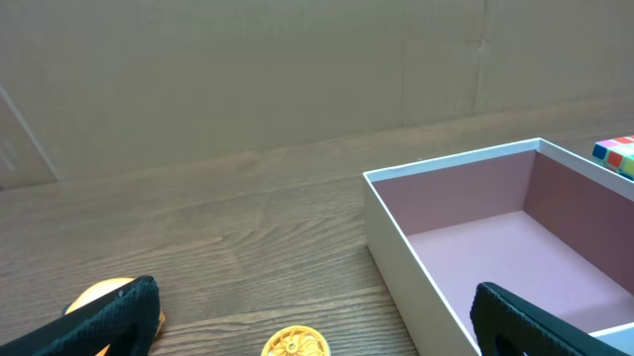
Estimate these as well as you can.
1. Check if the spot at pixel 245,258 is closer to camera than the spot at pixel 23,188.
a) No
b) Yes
b)
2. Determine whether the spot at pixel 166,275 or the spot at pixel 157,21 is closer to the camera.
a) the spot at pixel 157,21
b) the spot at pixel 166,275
b)
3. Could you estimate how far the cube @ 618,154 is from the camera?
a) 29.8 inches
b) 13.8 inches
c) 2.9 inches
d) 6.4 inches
b)
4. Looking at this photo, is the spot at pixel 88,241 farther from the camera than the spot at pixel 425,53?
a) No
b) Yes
a)
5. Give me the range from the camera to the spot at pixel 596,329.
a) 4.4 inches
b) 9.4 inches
b)
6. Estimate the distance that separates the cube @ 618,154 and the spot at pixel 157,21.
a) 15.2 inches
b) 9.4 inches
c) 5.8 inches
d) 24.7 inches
d)
